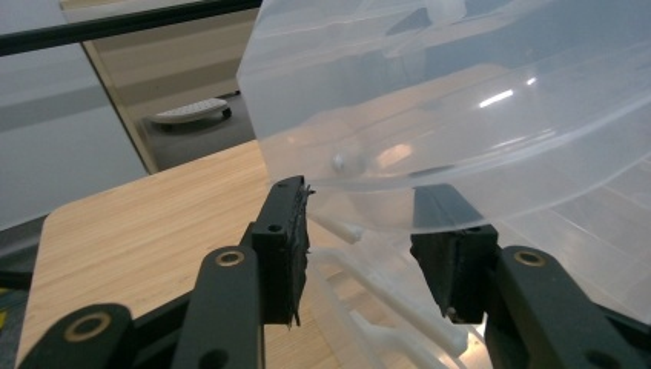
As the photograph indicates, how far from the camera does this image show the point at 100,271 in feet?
1.07

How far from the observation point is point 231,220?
37.1 cm

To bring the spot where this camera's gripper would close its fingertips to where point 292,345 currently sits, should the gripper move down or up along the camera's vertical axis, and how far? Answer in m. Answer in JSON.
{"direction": "down", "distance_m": 0.116}

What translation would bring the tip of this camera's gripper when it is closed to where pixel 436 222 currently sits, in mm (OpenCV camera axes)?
(19, 2, -28)

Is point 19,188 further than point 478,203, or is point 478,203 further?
point 19,188

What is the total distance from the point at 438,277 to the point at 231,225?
0.31 meters

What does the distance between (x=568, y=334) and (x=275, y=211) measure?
0.06 meters

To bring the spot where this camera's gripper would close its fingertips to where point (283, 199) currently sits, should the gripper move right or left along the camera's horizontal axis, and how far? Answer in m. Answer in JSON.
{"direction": "left", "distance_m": 0.022}

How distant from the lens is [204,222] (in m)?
0.37

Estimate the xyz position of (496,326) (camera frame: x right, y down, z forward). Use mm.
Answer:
(38, 31, 73)

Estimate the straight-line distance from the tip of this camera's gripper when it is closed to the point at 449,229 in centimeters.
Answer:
3.8

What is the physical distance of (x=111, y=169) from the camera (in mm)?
1281

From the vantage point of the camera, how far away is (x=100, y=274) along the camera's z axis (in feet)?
1.06

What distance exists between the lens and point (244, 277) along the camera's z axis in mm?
65

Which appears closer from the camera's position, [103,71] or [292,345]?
[292,345]

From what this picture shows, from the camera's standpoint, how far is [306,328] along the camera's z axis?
264 mm

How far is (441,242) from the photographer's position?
85 millimetres

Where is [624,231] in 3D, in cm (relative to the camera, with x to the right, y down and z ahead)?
(27.4, 4.3, 30.4)

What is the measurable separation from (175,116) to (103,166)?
22.08 inches

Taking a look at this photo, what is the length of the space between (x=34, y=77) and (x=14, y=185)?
0.39 meters

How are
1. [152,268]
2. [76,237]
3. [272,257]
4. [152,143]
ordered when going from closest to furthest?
[272,257], [152,268], [76,237], [152,143]

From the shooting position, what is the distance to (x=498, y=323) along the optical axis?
73 millimetres

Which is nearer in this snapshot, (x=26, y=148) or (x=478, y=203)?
(x=478, y=203)

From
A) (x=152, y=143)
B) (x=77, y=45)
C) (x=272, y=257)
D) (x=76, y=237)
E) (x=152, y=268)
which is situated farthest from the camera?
(x=152, y=143)

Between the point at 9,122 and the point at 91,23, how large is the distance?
526 millimetres

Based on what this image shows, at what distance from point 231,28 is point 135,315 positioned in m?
1.23

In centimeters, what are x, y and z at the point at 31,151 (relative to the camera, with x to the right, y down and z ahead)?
(-100.5, -11.1, 112.8)
